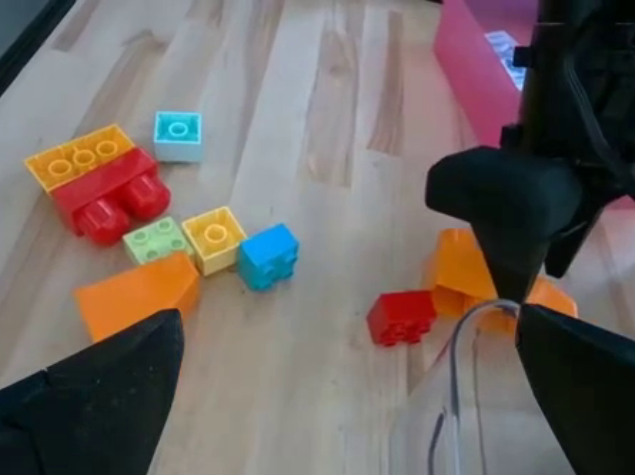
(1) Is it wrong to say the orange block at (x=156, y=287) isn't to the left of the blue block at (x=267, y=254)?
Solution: Yes.
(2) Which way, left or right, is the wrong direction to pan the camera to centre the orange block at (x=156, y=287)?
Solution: Right.
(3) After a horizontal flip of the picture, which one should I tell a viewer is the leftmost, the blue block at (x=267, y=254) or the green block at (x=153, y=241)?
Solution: The blue block.
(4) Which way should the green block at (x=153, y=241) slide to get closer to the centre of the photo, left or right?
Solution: Right.
